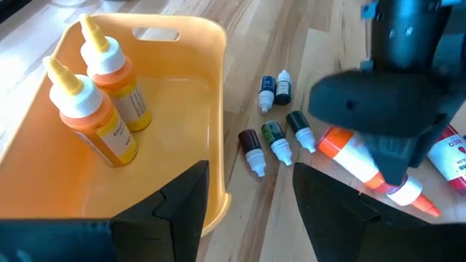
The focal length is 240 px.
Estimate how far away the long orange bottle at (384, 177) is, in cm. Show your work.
Actual size ≈ 12.9 cm
Edge pixels: (325, 133), (436, 216)
Apparent size = sqrt((436 - 325)^2 + (216 - 133)^2) = 139 px
Depth = focal length * actual size / apparent size = 240 * 12.9 / 139 = 22.3 cm
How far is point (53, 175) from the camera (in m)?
0.183
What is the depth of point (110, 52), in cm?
17.5
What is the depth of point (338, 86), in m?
0.143
